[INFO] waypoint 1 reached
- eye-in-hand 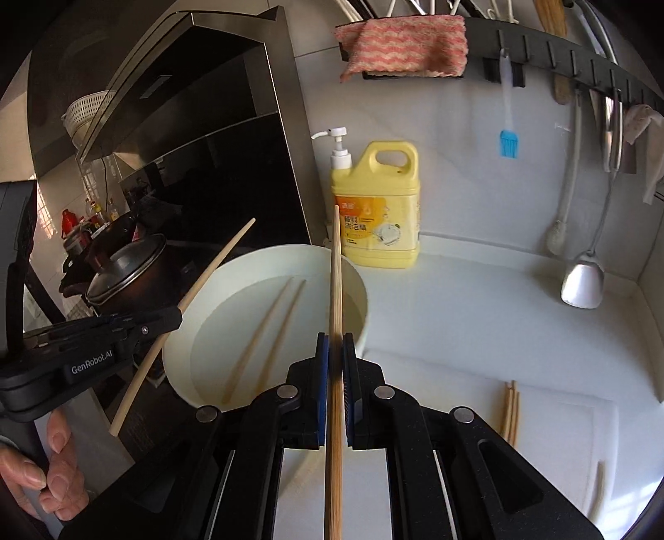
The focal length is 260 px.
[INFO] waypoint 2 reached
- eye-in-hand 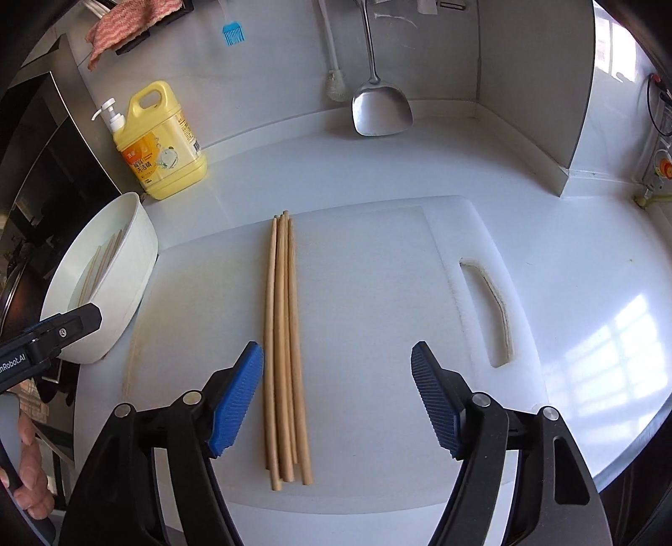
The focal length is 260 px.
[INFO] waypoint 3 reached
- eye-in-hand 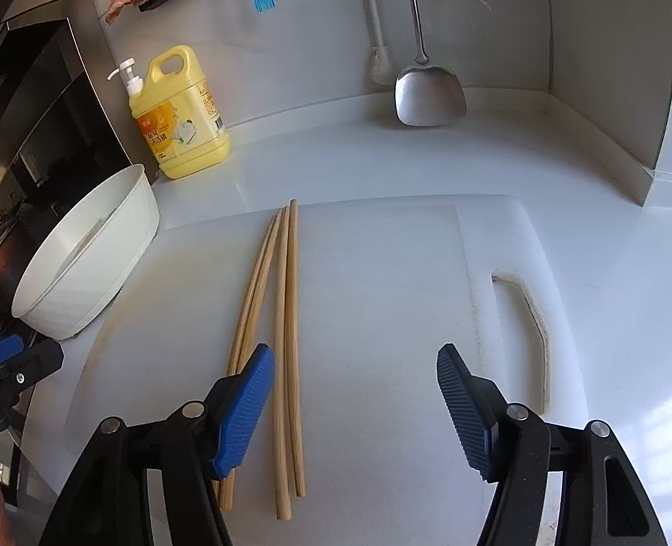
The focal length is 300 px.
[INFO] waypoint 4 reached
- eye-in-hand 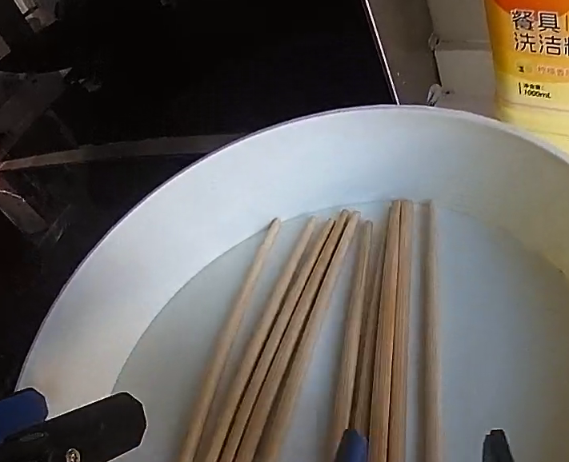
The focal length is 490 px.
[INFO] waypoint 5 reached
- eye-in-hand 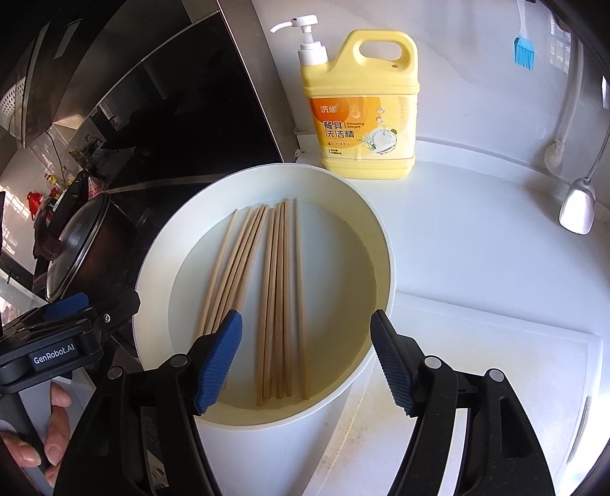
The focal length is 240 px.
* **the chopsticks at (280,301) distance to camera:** 240 millimeters
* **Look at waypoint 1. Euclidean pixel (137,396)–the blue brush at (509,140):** 685 millimeters
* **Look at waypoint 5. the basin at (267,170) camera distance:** 275 millimeters
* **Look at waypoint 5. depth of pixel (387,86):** 191 millimeters
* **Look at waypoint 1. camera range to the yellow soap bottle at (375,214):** 381 millimeters
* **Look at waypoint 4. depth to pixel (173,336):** 268 millimeters
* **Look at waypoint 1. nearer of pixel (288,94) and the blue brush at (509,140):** The blue brush at (509,140)
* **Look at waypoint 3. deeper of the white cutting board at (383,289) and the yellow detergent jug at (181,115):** The yellow detergent jug
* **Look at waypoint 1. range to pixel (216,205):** 538 millimeters
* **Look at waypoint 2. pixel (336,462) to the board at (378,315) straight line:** 113 millimeters
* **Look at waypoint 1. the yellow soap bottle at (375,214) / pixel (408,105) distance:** 194 millimeters
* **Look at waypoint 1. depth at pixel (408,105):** 320 millimeters
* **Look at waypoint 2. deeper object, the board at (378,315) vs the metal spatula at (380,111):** The metal spatula
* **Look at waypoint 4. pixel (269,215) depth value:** 286 millimeters
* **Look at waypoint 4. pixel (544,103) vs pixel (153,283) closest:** Pixel (544,103)
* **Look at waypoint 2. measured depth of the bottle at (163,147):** 316 millimeters
